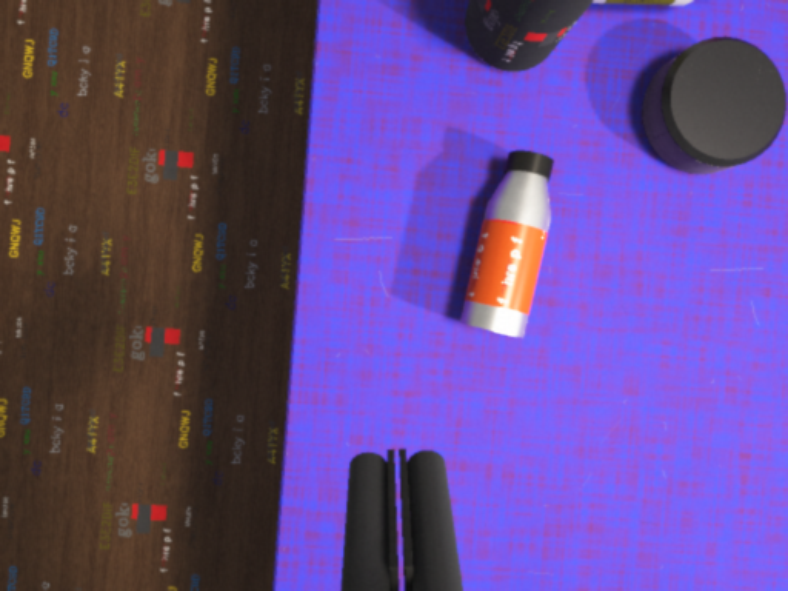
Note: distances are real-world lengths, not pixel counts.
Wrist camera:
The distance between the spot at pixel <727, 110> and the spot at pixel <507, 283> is 18 centimetres.
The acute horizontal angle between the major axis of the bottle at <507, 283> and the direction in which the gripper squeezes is 75°.
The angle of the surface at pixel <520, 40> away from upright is 0°.
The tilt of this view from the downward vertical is 4°.
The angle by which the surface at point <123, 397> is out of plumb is 90°.
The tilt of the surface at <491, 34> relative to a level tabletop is 90°.
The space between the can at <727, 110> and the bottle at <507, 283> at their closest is 8 centimetres.
